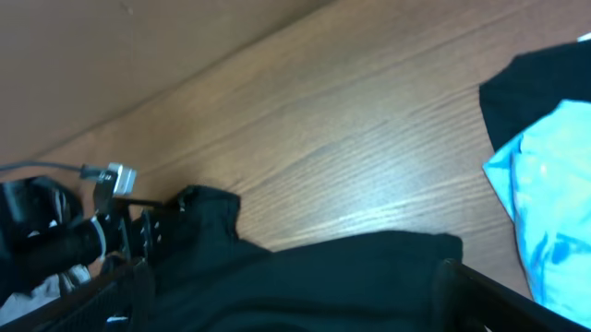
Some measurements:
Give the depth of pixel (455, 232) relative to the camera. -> 40.0 cm
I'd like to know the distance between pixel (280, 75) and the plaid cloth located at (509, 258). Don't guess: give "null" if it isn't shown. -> null
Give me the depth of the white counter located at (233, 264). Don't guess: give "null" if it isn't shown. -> null
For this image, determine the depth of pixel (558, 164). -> 36.0 cm
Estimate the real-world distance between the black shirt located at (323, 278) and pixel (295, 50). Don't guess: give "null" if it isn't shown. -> 39.8 cm
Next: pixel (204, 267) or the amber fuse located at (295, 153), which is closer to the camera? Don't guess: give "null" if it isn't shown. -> null
